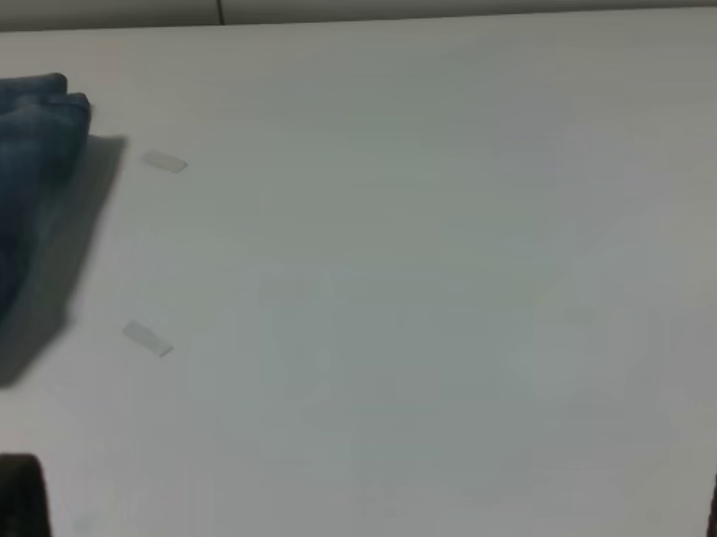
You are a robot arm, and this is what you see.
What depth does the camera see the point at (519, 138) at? 58.2 cm
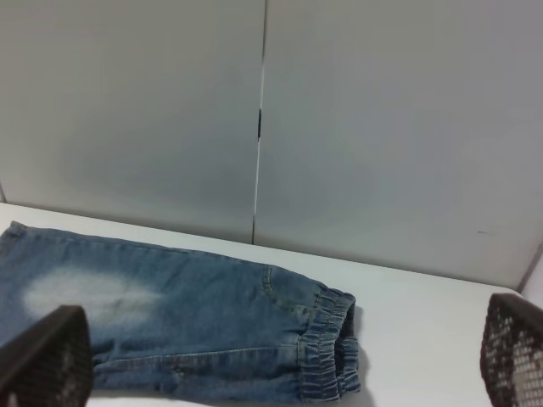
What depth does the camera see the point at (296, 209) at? 74.1 cm
